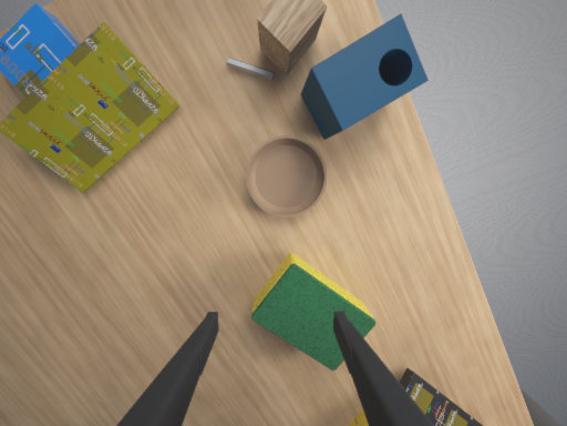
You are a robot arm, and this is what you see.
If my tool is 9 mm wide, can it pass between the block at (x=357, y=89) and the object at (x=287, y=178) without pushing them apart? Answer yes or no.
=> yes
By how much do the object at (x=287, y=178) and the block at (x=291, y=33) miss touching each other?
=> 56 mm
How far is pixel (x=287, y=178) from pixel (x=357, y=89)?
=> 101 mm
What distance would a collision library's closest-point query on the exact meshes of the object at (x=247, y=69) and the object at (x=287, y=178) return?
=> 52 mm
